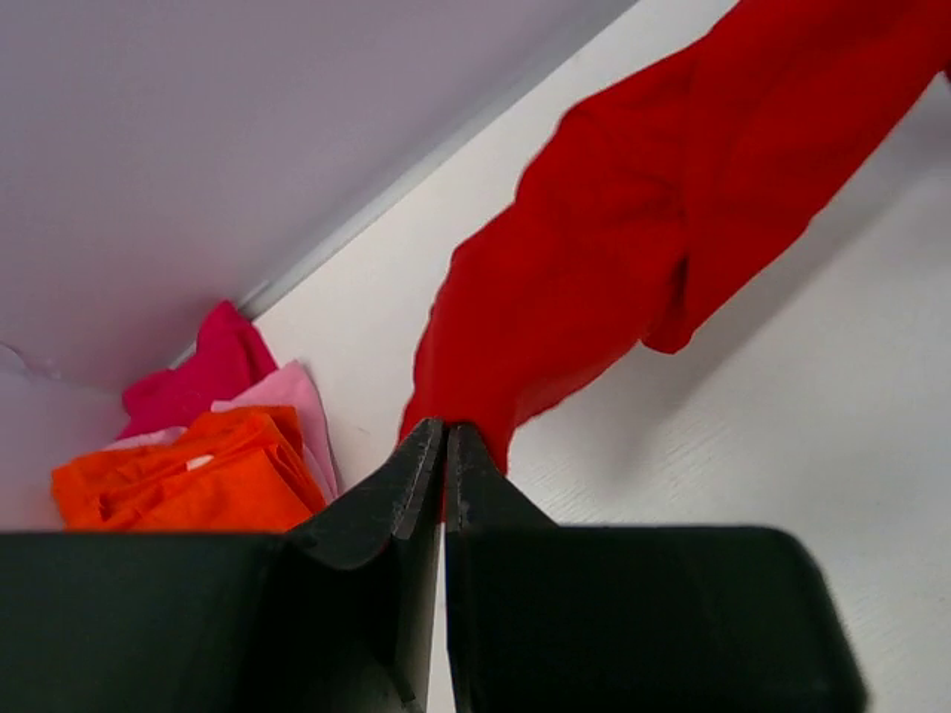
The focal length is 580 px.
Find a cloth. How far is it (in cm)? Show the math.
Position in the image: (232, 360)
Edges: (129, 415), (256, 331)
Span in the image = √((256 - 129)² + (415 - 331)²) = 152 px
Actual span ≈ 17.1 cm
Distance = focal length × actual span / span in the image = 580 × 17.1 / 152 = 65.2 cm
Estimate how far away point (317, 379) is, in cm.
62.0
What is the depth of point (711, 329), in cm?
50.3
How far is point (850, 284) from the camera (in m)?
0.477
